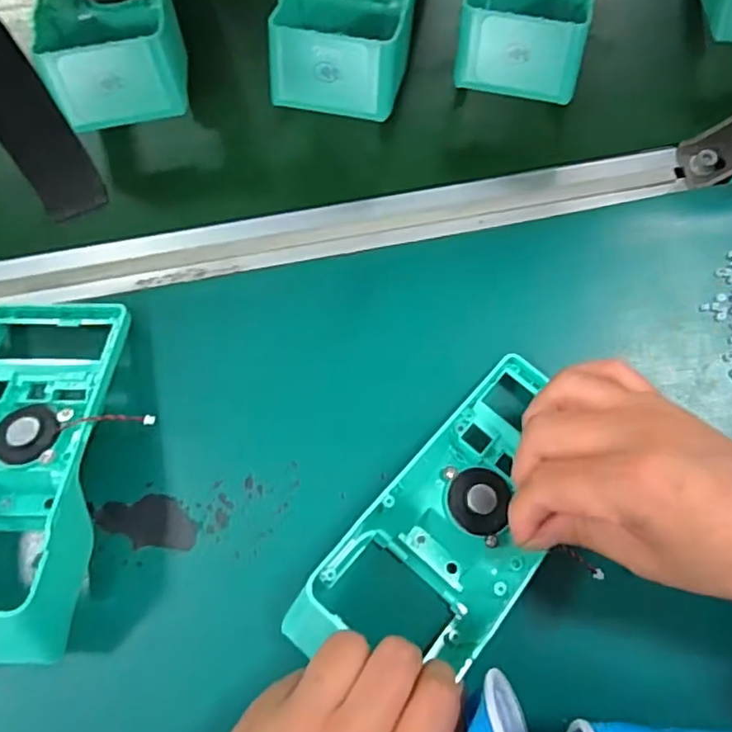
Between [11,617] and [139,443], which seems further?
[139,443]

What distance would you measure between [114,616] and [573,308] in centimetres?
31.3

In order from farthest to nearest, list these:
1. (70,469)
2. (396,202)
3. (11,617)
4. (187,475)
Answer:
(396,202) > (187,475) > (70,469) > (11,617)

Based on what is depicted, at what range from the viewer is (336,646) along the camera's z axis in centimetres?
25.0

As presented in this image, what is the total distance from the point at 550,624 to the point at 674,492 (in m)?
0.12

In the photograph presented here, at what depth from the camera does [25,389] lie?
0.36m

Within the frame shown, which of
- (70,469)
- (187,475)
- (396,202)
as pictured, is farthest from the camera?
(396,202)

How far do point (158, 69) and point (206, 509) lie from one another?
26.8cm

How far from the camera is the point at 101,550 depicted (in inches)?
13.66

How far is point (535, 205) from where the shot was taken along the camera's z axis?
37.5cm

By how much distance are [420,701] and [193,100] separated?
397mm

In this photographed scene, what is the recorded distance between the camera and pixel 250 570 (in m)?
0.34

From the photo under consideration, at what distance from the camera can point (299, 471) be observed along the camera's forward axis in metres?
0.35

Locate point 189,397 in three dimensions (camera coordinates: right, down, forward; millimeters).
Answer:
(-101, 18, 365)

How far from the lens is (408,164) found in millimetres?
400

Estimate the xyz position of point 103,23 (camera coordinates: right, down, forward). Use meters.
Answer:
(-0.172, -0.230, 0.420)

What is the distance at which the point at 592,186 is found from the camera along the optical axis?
0.38 m

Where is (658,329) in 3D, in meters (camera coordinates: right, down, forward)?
(0.177, -0.022, 0.343)

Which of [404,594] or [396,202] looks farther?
[396,202]

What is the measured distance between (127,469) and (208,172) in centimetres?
20.4

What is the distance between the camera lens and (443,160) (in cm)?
39.9

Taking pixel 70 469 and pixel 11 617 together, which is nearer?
pixel 11 617

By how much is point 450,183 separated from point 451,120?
4.8 cm
